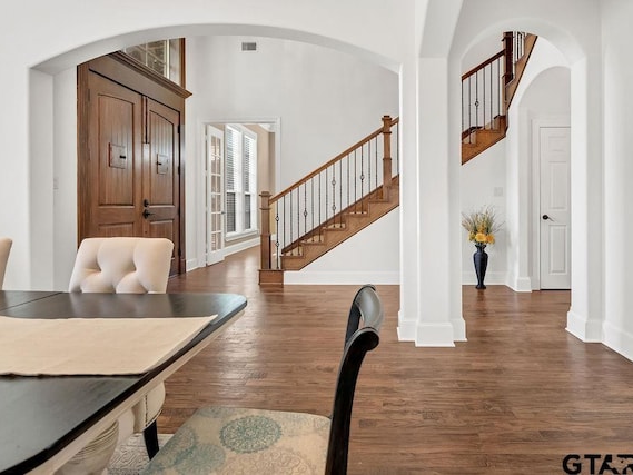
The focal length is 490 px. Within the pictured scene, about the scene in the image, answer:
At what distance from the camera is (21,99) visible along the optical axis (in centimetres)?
369

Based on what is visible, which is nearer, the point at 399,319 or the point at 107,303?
the point at 107,303

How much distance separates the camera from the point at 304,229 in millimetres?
7965

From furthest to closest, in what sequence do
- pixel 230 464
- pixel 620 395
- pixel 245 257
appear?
pixel 245 257 → pixel 620 395 → pixel 230 464

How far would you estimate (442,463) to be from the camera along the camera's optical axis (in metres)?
1.95

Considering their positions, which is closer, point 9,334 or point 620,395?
point 9,334

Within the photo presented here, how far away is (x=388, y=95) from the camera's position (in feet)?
25.9

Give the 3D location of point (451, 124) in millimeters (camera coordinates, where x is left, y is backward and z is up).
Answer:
(-1048, -3839, 884)

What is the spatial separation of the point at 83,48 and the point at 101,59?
1.22 metres

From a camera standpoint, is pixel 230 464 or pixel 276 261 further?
pixel 276 261

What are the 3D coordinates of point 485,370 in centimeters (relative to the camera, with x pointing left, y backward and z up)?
(-105, -306, -83)

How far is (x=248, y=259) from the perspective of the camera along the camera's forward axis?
9.42 meters

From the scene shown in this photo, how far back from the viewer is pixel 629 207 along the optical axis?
3.34m

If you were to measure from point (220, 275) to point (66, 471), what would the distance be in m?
6.08

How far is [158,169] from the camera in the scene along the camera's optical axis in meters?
6.42

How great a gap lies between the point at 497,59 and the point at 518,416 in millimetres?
6144

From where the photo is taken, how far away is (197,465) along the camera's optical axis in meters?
1.08

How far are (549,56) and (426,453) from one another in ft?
14.2

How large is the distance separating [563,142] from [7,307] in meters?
6.04

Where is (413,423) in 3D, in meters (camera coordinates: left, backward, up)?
(-0.45, -2.31, -0.87)

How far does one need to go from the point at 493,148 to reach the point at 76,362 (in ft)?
20.0

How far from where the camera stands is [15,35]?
371 cm

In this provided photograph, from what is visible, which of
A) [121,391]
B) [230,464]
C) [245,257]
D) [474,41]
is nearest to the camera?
[121,391]
